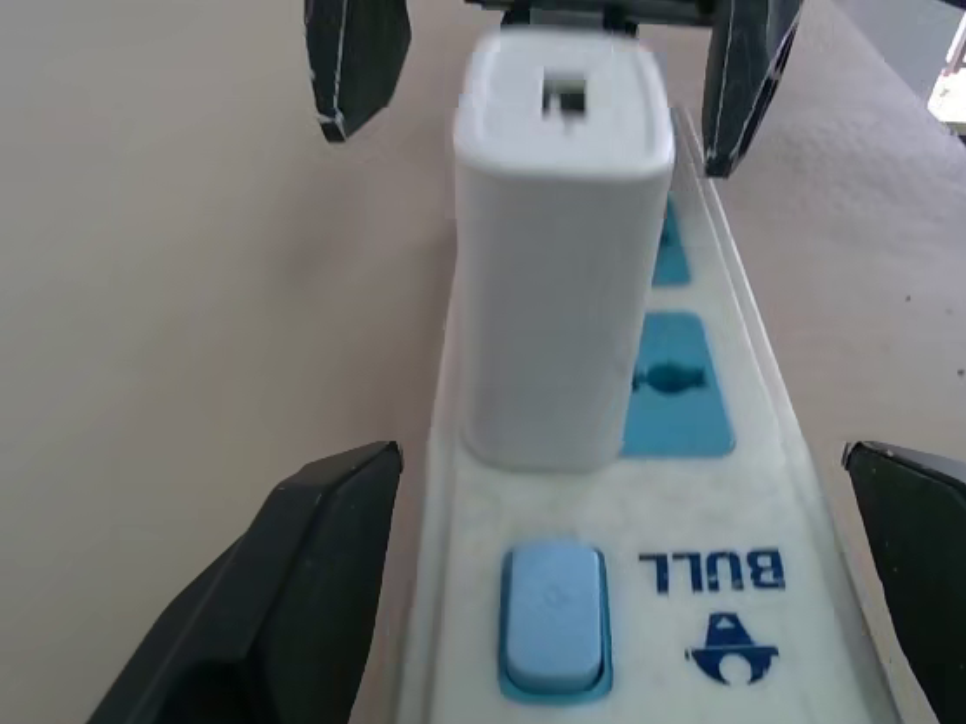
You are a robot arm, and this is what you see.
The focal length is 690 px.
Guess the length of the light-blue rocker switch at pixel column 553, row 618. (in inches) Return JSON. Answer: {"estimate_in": 0.8}
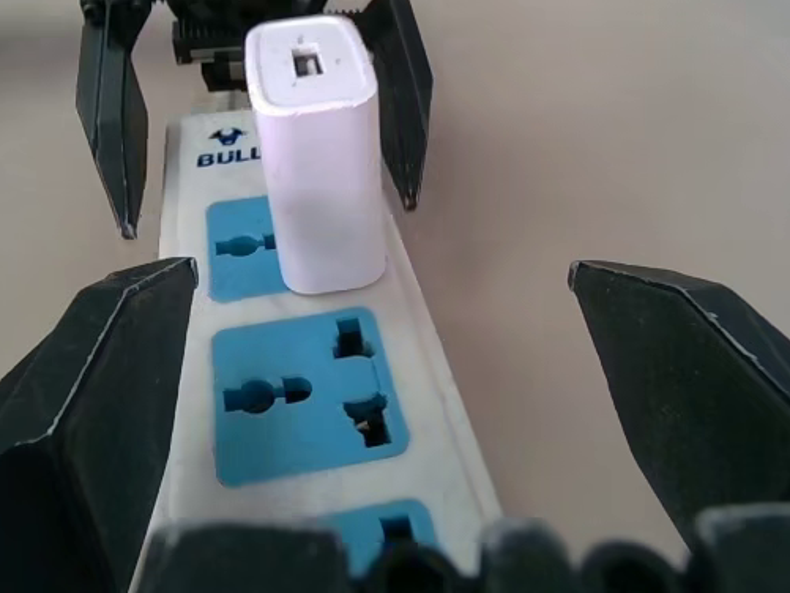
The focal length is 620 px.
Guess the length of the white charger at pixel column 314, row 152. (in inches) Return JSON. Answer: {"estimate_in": 2.4}
